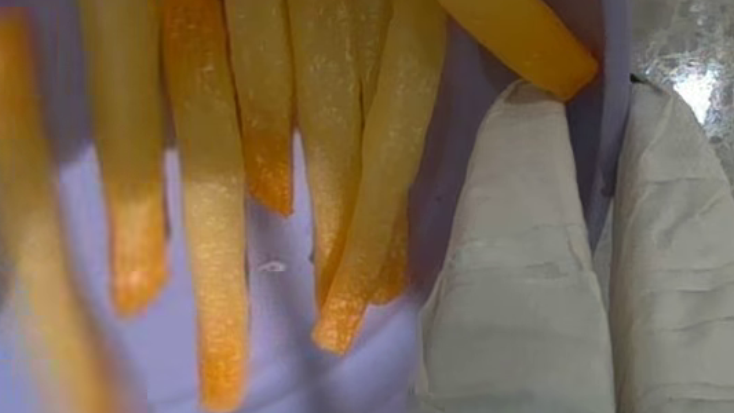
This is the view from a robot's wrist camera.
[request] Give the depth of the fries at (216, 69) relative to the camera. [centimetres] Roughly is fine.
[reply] 13 cm.
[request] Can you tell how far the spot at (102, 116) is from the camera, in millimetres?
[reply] 136 mm.
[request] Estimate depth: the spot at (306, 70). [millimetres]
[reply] 129 mm.
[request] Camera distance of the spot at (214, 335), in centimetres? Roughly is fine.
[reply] 16 cm.
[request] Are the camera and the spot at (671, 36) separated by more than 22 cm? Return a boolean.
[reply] False
